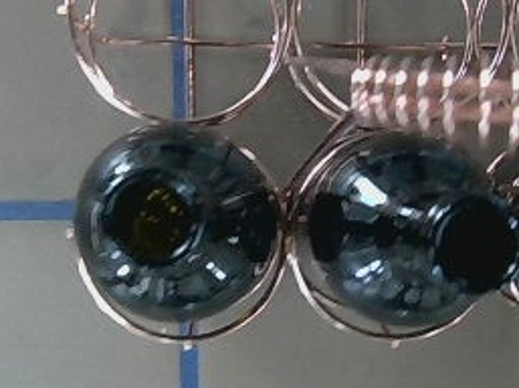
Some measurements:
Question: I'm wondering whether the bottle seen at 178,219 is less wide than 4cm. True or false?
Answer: False.

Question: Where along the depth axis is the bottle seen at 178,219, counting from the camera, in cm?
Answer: Around 23.4cm.

